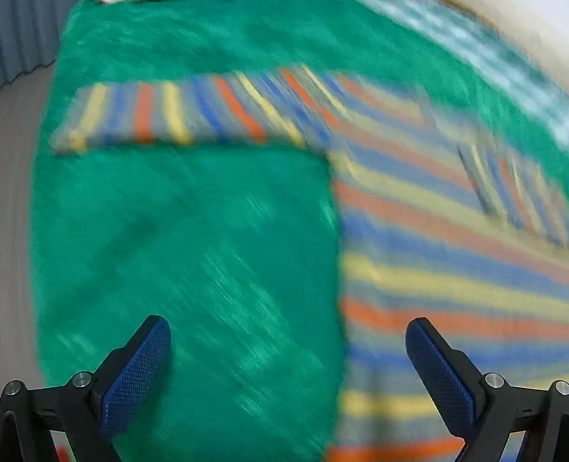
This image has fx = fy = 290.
Operator: Which is nearest the camera out of the surface at (x=296, y=8) and the green bedspread located at (x=198, y=255)? Not visible? Then just say "N/A".
Robot: the green bedspread located at (x=198, y=255)
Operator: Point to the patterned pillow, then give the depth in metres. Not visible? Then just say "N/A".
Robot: N/A
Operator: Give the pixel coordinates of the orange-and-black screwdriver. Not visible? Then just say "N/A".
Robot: N/A
